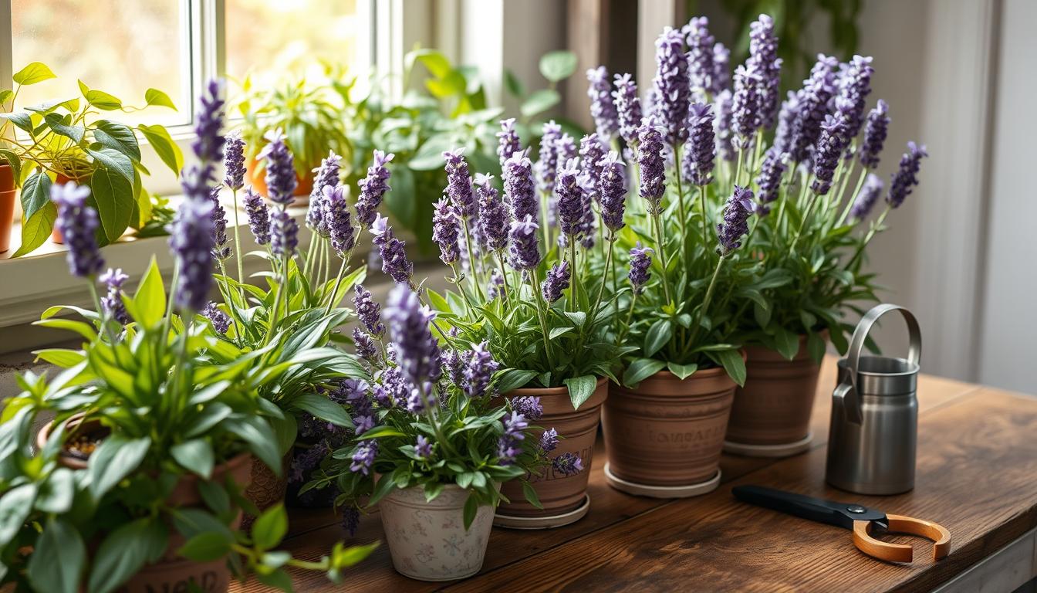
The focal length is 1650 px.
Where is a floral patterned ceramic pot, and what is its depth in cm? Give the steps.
Position in the image: (434, 534)
Edge pixels: (382, 516), (485, 550)
Size in the image = sqrt((485 - 382)^2 + (550 - 516)^2) = 108 px
True size ≈ 9.0 cm
Depth = focal length * true size / size in the image = 1650 * 9.0 / 108 = 137.5 cm
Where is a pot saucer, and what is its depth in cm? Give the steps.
Position in the image: (662, 489)
Edge pixels: (609, 484), (714, 489)
Size in the image = sqrt((714 - 609)^2 + (489 - 484)^2) = 105 px
True size ≈ 9.9 cm
Depth = focal length * true size / size in the image = 1650 * 9.9 / 105 = 155.6 cm
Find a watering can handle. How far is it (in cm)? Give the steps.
Position in the image: (859, 346)
Edge pixels: (843, 411), (902, 307)
Size in the image = sqrt((902 - 843)^2 + (411 - 307)^2) = 120 px
True size ≈ 11.1 cm
Depth = focal length * true size / size in the image = 1650 * 11.1 / 120 = 152.6 cm
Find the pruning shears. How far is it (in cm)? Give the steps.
Position in the image: (853, 521)
Edge pixels: (733, 488), (949, 548)
Size in the image = sqrt((949 - 733)^2 + (548 - 488)^2) = 224 px
True size ≈ 19.8 cm
Depth = focal length * true size / size in the image = 1650 * 19.8 / 224 = 145.8 cm
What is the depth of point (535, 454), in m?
1.381
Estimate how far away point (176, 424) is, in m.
1.198
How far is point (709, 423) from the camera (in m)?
1.532
